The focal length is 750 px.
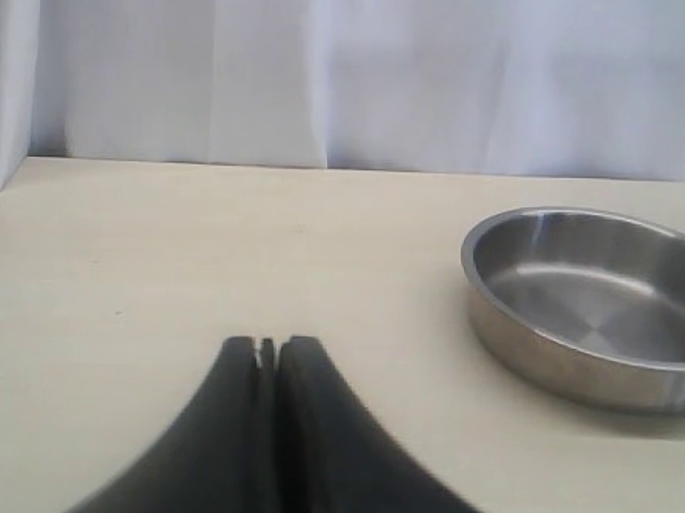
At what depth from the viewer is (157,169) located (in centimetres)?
68.0

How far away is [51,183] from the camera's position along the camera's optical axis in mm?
643

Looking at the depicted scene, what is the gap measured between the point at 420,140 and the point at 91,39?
0.306 meters

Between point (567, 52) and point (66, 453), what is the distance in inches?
20.30

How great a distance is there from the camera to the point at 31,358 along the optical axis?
0.441m

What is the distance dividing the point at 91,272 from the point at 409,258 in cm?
23.0

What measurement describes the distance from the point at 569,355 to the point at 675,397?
54mm

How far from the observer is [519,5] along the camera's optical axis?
0.637 meters

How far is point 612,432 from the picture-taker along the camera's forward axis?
41.1 cm

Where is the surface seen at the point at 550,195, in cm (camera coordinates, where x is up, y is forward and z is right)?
(5.4, 68.0, 18.1)

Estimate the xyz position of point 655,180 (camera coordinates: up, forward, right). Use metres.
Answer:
(0.071, 0.724, 0.286)

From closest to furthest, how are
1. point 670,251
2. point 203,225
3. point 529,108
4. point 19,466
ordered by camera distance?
1. point 19,466
2. point 670,251
3. point 203,225
4. point 529,108

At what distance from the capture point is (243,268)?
0.541 metres

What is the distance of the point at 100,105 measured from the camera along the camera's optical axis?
0.667 m

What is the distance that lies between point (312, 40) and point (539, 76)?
20.1 centimetres

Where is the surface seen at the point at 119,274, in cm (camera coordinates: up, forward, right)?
(-1.3, 52.5, -15.8)

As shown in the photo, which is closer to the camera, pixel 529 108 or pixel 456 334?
pixel 456 334

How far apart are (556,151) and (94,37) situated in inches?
16.80

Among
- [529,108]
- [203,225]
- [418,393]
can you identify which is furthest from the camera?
[529,108]

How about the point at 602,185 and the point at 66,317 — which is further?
the point at 602,185

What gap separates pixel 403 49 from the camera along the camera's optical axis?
65.5cm

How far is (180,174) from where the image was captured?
673mm
